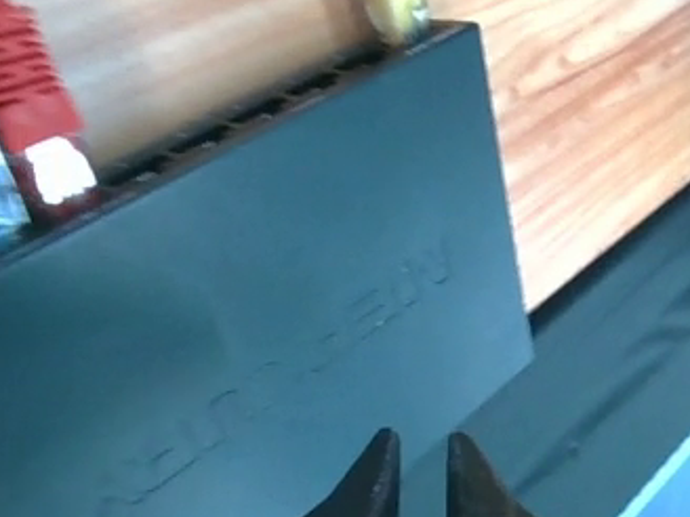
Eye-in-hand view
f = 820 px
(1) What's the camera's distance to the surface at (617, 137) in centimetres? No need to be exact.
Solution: 28 centimetres.
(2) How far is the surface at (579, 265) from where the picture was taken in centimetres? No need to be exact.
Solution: 28 centimetres.
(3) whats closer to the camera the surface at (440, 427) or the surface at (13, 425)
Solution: The surface at (13, 425).
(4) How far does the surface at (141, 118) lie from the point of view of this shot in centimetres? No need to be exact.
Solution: 17 centimetres.
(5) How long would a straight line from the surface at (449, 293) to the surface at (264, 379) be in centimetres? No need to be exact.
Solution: 6 centimetres.
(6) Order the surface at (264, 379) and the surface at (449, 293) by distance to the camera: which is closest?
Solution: The surface at (264, 379).
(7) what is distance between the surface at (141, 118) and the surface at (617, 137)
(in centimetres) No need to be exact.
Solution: 17 centimetres.
